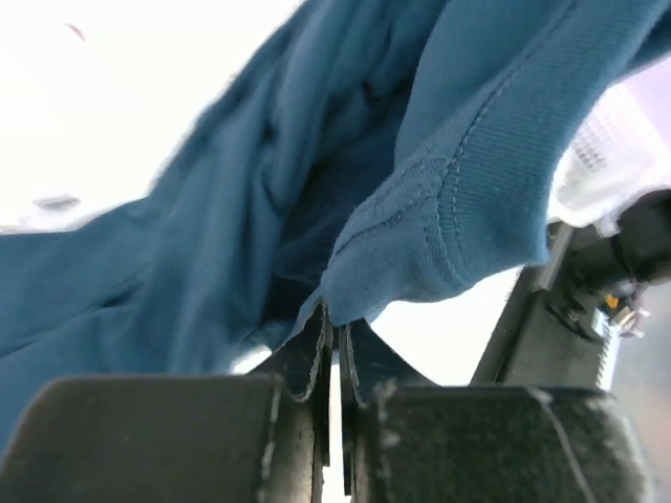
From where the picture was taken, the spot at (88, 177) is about 32.4 cm away.
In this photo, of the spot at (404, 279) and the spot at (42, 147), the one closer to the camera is the spot at (404, 279).
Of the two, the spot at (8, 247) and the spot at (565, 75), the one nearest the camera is the spot at (565, 75).
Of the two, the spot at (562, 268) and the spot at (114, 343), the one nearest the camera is the spot at (114, 343).
